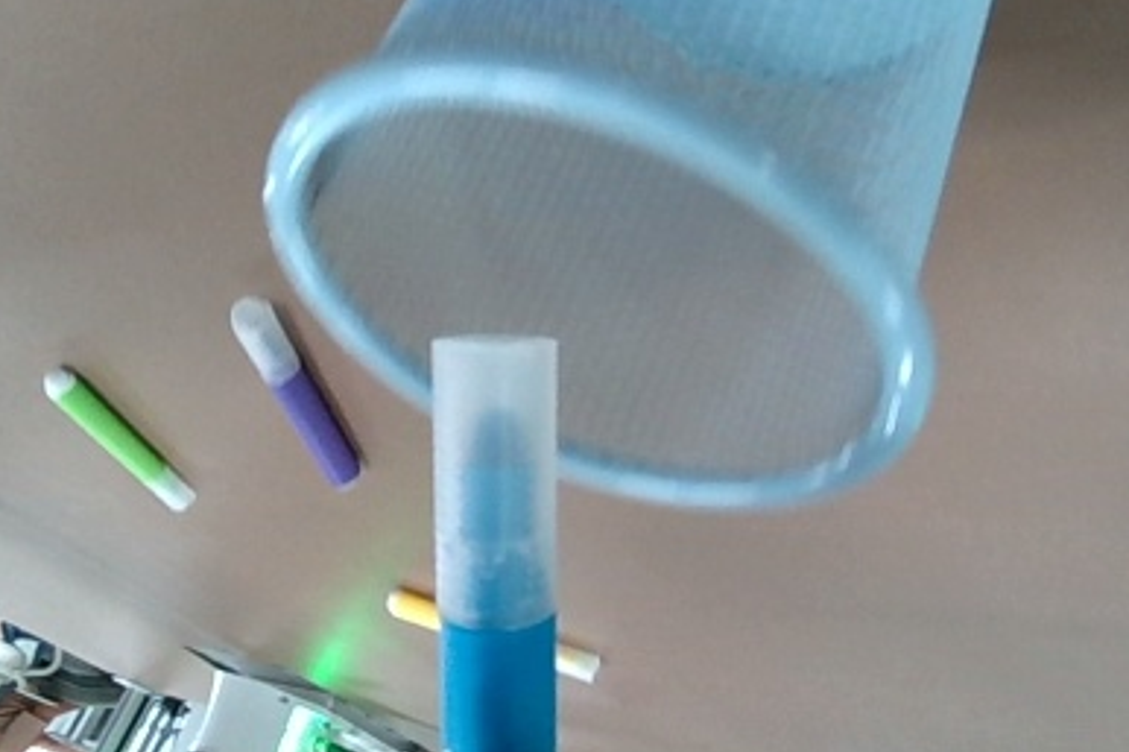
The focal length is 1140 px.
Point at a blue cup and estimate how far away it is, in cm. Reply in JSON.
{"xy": [644, 136], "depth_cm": 11.2}
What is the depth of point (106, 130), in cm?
33.9
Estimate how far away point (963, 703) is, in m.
0.508
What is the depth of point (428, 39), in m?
0.121
